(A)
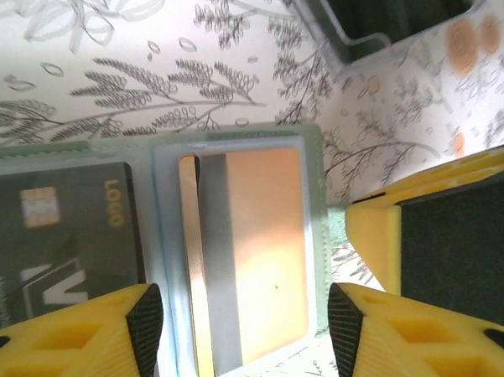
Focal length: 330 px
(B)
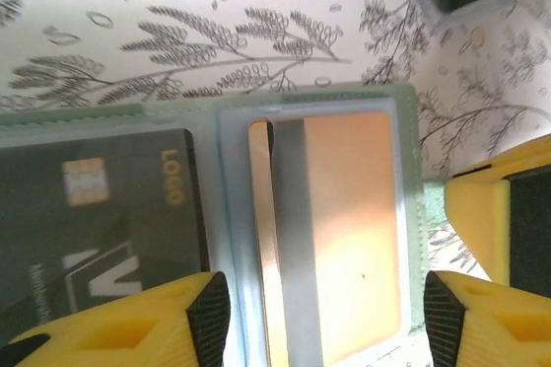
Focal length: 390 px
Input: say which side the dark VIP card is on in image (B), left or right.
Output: left
